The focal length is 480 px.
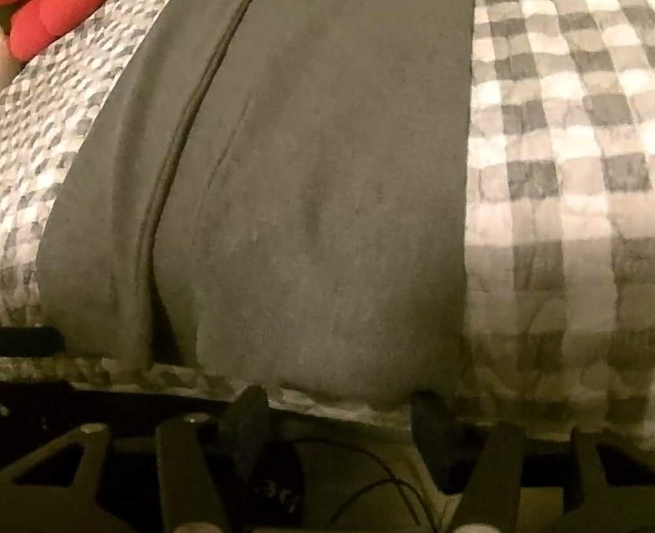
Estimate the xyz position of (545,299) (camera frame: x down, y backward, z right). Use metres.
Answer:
(0.009, -0.127, 0.063)

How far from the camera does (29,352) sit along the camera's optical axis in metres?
0.219

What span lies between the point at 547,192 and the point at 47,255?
0.256 metres

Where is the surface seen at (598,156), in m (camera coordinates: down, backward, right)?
(-0.035, -0.130, 0.085)

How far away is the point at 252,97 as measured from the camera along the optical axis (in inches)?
8.62

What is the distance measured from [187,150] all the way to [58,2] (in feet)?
1.708

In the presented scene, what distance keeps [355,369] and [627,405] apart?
0.087 metres

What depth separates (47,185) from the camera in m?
0.292

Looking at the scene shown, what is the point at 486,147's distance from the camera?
0.482 ft

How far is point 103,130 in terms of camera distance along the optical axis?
0.277m

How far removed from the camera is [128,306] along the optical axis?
19.5cm

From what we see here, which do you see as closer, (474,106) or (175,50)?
(474,106)

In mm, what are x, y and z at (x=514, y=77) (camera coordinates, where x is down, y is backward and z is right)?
(-71, -158, 69)

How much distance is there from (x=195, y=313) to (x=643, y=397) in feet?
0.526

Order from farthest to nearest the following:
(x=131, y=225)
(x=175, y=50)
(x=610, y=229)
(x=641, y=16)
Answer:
(x=175, y=50), (x=131, y=225), (x=641, y=16), (x=610, y=229)

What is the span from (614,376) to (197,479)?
0.120 metres

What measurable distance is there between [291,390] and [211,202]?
85 mm

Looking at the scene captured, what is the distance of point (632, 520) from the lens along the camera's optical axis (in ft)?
0.166

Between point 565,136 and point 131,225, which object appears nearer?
point 565,136

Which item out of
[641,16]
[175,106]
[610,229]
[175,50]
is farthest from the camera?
[175,50]

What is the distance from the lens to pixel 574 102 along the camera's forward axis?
14.3cm

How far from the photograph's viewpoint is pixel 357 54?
19.8 cm

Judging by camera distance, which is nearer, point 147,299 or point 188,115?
point 147,299
